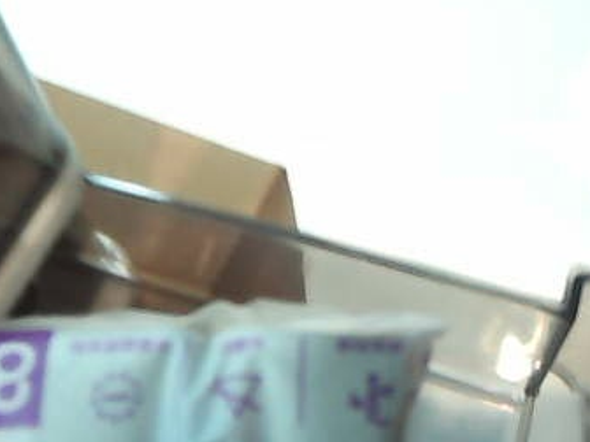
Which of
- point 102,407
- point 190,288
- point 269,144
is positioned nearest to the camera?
point 102,407

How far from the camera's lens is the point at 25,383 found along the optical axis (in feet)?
0.252

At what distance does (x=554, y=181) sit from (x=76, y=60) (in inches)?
8.54

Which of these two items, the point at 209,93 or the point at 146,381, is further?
the point at 209,93

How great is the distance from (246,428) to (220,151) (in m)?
0.148

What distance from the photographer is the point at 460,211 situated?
1.011ft

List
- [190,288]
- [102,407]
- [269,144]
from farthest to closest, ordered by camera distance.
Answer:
1. [269,144]
2. [190,288]
3. [102,407]

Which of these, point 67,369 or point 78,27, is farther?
point 78,27

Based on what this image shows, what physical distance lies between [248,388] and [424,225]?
0.236 metres

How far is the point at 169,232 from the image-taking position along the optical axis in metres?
0.205

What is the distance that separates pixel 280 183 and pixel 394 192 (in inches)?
4.18

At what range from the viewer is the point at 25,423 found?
0.076 metres

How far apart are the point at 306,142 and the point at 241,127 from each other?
0.097ft

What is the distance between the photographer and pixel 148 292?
0.201 meters

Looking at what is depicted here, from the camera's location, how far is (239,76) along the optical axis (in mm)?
353

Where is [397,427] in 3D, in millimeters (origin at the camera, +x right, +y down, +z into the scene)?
(10, 20, 80)

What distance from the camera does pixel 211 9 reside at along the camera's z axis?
0.376 metres

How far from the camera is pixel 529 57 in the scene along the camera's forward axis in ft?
1.132

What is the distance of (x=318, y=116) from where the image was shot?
0.337m

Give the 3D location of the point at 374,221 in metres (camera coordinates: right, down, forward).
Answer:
(0.031, 0.000, 0.309)

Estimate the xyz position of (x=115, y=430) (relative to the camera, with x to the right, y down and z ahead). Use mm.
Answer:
(-17, 20, 76)

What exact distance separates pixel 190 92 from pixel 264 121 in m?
0.038
